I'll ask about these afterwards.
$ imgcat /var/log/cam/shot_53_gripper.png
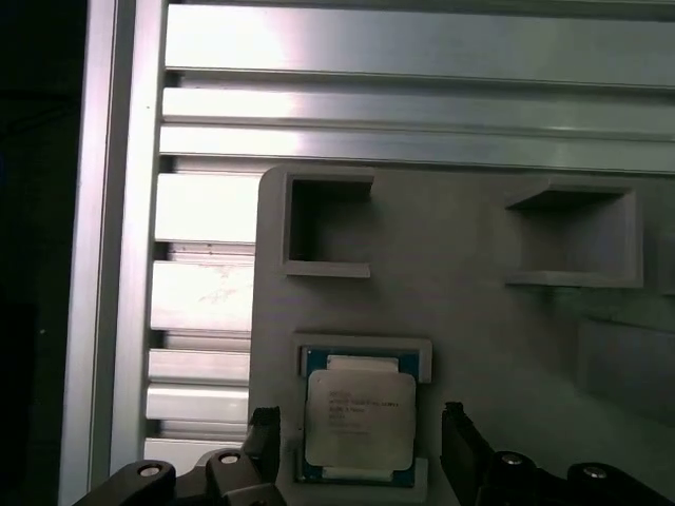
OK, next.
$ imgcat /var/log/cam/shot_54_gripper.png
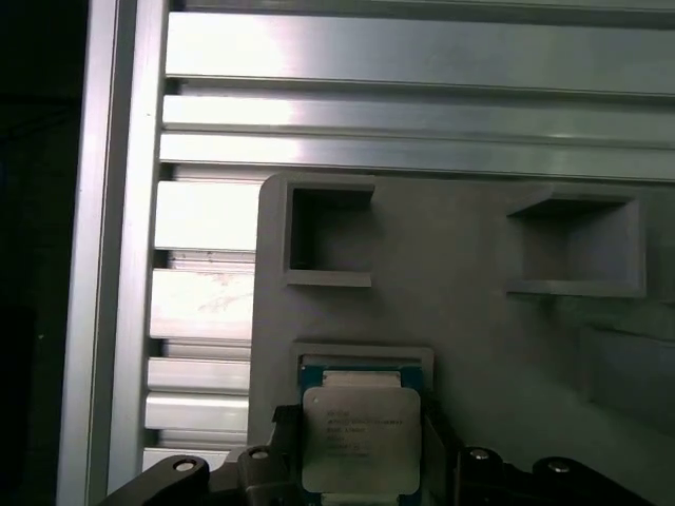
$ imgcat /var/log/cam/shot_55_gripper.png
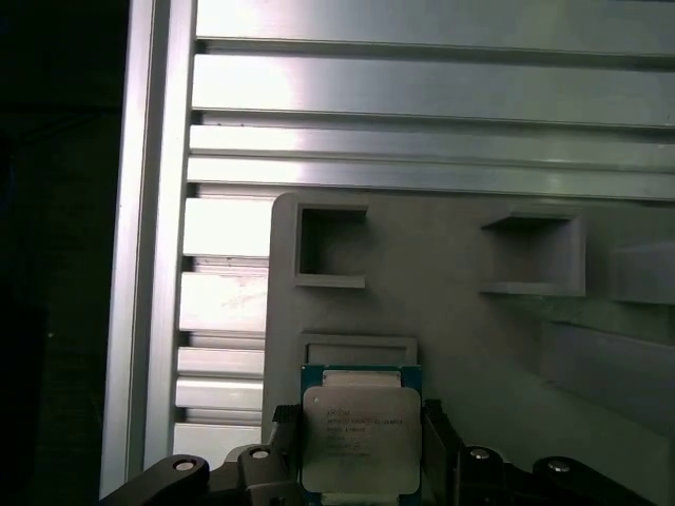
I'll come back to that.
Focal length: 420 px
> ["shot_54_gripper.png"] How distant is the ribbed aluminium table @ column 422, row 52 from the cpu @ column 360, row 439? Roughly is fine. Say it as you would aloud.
seven inches
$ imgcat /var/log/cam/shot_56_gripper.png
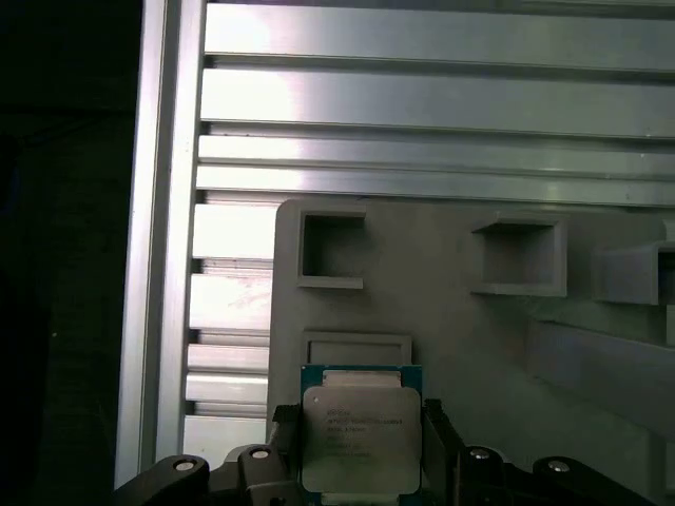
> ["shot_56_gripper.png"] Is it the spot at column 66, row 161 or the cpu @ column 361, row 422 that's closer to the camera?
the cpu @ column 361, row 422
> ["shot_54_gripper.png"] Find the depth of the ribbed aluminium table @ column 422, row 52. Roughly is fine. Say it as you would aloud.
eight inches
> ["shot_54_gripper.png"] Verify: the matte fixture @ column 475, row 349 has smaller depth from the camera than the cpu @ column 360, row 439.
no
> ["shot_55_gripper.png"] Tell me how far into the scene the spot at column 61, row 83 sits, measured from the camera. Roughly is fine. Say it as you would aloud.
forty-three inches
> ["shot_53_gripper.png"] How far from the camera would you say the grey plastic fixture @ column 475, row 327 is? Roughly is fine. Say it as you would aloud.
seven inches
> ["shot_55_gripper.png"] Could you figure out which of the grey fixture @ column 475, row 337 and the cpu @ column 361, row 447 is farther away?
the grey fixture
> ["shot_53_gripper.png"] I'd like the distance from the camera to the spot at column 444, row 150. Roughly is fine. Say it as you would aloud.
eight inches
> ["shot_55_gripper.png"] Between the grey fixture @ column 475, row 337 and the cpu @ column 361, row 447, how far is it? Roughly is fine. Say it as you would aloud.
four inches
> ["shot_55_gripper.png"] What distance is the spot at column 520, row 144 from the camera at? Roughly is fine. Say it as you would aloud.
nine inches
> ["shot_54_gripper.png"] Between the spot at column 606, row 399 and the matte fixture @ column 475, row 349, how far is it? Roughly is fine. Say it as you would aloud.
two inches
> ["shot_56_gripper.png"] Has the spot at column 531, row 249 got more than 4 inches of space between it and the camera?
yes
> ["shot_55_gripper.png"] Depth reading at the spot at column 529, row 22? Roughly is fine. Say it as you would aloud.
nine inches
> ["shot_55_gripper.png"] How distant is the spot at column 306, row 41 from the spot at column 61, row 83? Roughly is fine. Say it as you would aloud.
forty-five inches
